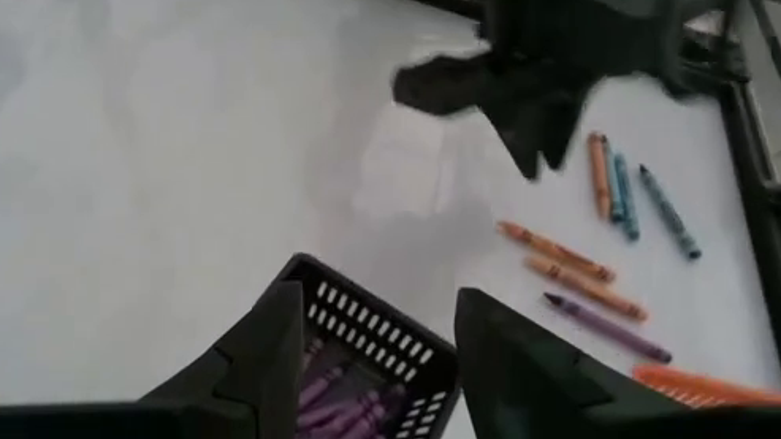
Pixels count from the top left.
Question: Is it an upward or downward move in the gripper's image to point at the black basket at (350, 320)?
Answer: down

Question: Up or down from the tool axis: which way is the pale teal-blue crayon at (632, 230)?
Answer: down

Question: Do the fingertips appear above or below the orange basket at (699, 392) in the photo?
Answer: above

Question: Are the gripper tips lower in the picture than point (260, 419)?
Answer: no

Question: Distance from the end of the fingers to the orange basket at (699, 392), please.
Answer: 28.1 cm

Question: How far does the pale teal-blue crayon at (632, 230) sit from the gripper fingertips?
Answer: 37.8 cm

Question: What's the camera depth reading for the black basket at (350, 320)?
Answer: 30.2 cm

